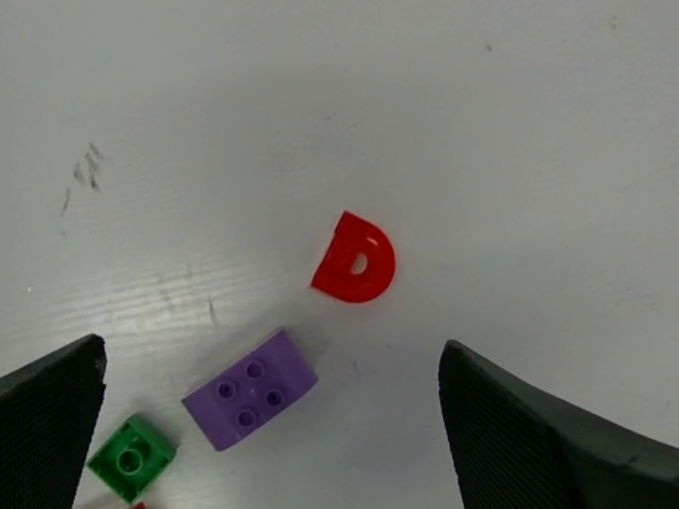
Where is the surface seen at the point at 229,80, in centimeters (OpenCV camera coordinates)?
(-6.4, -10.0, 33.0)

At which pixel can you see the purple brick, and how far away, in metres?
(251, 390), 0.268 metres

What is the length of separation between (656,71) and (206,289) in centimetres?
30.3

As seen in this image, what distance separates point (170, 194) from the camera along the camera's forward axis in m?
0.318

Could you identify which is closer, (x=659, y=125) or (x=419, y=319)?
(x=419, y=319)

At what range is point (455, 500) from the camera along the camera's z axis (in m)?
0.326

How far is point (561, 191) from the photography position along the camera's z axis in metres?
0.354

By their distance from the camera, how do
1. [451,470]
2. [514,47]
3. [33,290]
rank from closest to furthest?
1. [33,290]
2. [451,470]
3. [514,47]

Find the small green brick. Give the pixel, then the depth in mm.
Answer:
[133,458], 286 mm

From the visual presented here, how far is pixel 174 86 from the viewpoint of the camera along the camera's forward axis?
0.325 metres

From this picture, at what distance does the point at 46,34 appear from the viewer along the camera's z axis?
31.7 centimetres

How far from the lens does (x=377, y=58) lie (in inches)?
13.59

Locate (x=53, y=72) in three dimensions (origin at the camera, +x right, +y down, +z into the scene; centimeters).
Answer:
(-16.1, -10.3, 31.5)

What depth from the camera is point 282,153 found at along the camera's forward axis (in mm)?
331

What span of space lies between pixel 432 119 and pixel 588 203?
4.18 inches

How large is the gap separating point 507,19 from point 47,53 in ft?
0.886

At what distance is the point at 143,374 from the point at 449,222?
7.62 inches

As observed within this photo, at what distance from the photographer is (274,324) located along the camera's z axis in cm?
32.0

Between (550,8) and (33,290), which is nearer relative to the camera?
(33,290)
